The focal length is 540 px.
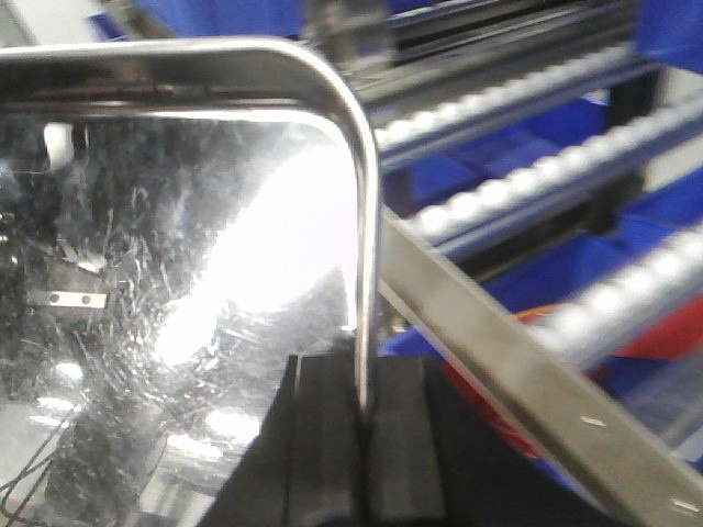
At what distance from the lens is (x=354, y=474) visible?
8.3 centimetres

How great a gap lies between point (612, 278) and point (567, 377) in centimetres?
13.9

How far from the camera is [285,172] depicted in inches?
6.50

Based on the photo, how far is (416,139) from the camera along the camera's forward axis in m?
0.58

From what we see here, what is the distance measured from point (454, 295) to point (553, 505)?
309mm

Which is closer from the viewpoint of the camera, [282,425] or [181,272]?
[282,425]

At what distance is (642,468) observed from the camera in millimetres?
285

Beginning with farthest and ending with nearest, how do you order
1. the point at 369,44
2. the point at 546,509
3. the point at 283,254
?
the point at 369,44
the point at 283,254
the point at 546,509

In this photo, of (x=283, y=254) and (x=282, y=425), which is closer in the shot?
(x=282, y=425)

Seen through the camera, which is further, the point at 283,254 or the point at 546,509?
the point at 283,254

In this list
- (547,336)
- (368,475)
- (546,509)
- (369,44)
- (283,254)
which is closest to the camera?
(546,509)

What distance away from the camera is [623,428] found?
0.942ft

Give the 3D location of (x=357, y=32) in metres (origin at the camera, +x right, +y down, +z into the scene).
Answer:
(0.007, -0.245, 0.619)

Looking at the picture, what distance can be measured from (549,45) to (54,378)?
684 millimetres

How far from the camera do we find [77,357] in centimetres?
17.7

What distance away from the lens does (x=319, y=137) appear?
174 millimetres

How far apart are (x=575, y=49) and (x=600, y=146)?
20.0 cm

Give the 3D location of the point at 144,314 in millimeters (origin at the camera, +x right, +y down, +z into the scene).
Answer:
(-65, 21, 171)

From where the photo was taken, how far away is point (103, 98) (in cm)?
19.3

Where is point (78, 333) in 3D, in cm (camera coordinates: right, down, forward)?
(-8.8, 2.8, 17.7)

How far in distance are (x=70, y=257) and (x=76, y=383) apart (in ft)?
0.14

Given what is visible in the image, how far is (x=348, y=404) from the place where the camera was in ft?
0.33
